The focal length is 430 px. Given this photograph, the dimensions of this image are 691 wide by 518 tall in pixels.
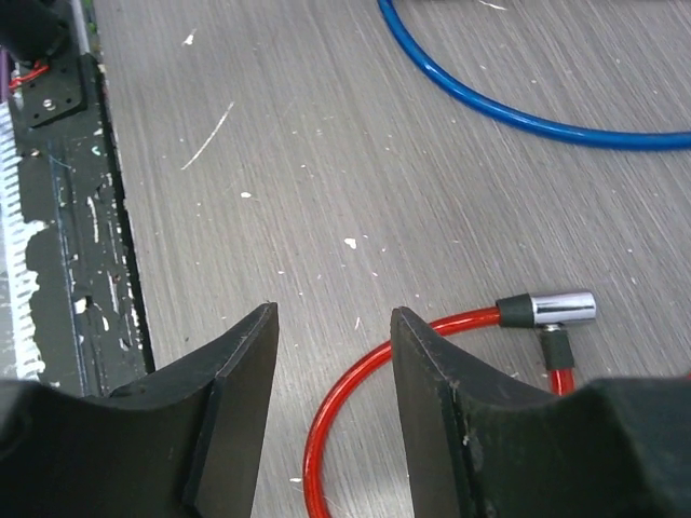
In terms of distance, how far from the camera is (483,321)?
0.973 ft

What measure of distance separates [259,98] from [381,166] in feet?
0.453

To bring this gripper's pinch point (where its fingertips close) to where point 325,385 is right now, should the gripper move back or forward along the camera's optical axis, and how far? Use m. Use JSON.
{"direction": "forward", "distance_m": 0.174}

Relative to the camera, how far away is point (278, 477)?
0.316 metres

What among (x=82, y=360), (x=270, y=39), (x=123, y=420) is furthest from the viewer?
(x=270, y=39)

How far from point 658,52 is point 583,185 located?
0.402ft

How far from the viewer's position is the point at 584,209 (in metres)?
0.310

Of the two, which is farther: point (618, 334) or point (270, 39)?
point (270, 39)

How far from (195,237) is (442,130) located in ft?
0.757

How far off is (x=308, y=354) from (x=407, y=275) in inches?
3.88

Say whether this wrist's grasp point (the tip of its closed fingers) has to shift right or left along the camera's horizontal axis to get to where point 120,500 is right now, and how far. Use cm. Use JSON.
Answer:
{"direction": "left", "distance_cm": 2.4}

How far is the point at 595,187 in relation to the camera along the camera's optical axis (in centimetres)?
31.2

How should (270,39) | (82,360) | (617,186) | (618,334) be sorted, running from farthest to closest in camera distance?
(270,39) > (82,360) > (617,186) > (618,334)

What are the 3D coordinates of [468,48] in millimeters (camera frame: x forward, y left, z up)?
(359, -109, 184)

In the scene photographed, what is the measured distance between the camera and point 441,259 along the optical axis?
0.325m

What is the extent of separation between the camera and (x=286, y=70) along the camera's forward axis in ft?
1.294

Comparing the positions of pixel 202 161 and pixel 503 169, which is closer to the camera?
pixel 503 169

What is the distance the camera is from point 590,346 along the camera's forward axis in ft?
0.951

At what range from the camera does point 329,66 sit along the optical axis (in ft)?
1.263

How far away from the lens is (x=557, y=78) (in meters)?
0.337

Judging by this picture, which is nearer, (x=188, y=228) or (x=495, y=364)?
(x=495, y=364)

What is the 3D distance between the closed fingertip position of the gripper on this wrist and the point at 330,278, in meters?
0.192

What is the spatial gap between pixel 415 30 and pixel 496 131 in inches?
4.80

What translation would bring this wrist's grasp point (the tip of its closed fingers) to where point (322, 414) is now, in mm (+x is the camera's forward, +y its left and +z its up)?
(161, 11, -93)

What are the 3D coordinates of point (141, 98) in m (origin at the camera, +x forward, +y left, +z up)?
(0.425, 0.200, 0.167)

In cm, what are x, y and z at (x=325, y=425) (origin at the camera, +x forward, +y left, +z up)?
(30.8, 1.0, -11.8)

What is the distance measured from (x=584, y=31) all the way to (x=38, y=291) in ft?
1.747
